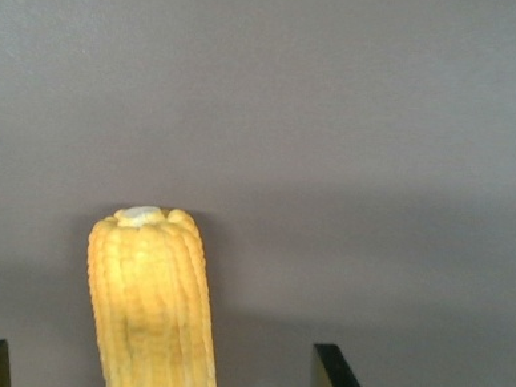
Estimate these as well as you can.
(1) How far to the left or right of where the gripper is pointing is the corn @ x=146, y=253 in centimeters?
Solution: Left by 1.0 cm
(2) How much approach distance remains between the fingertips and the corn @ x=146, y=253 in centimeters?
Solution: 4.7 cm
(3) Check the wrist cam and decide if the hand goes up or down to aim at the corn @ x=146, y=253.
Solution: Up
